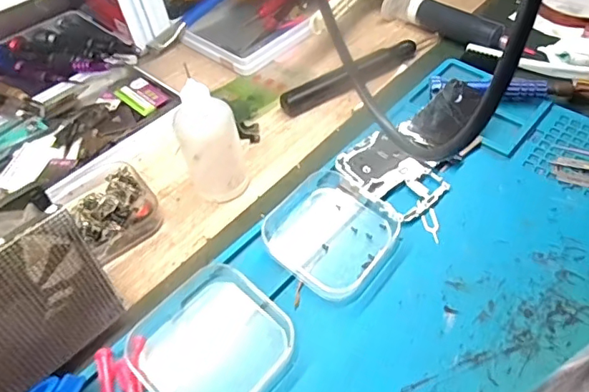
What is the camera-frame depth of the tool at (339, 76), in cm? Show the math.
Edge pixels: (281, 108), (415, 43)
Real span across the view ≈ 11.8 cm
Apparent span = √((415 - 281)² + (108 - 43)²) = 149 px
Focal length ≈ 510 px
Depth = focal length · real span / apparent span = 510 · 11.8 / 149 = 40.4 cm
